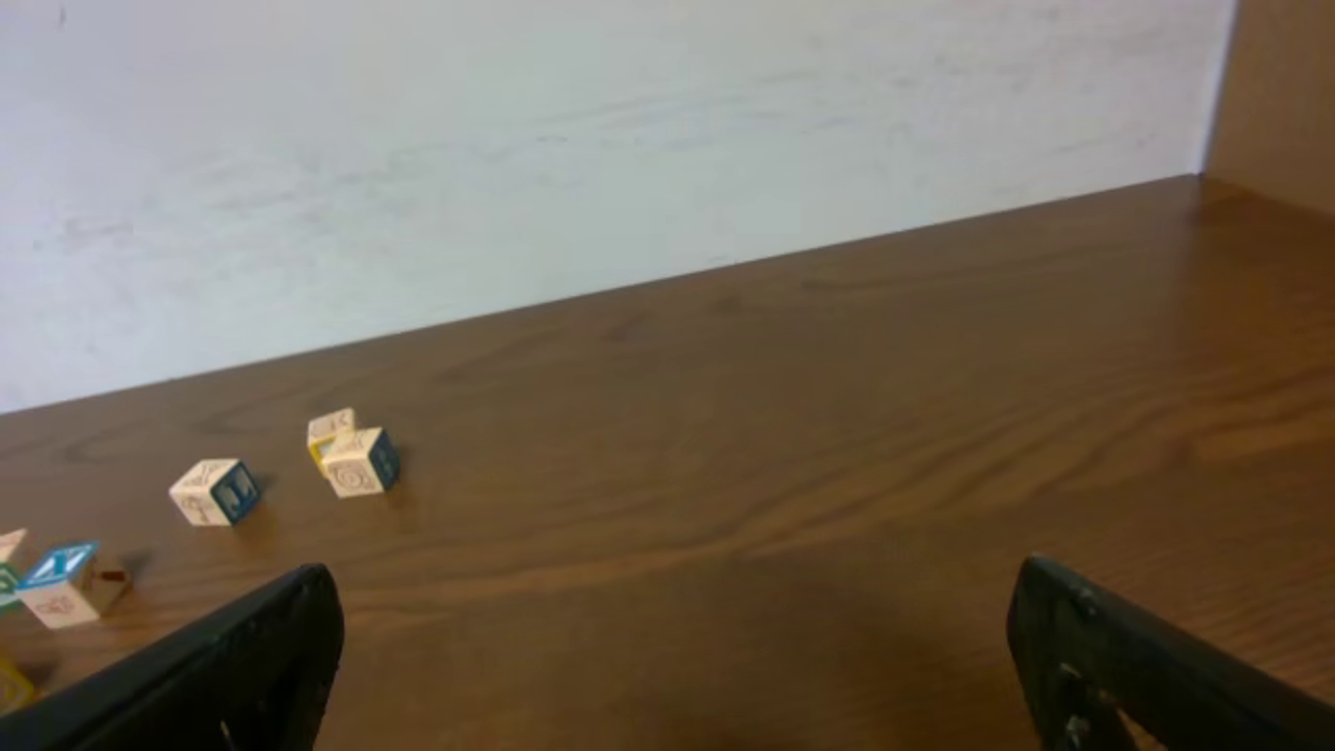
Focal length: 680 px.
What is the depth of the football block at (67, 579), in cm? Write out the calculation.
Physical size ≈ 4.3 cm
Edge pixels: (44, 556), (101, 613)
Apparent size = √((101 - 44)² + (613 - 556)²) = 81 px
Distance = focal length · physical size / apparent size = 680 · 4.3 / 81 = 36.1 cm
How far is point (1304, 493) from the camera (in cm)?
29.8
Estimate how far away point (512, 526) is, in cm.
36.9
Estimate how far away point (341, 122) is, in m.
0.525
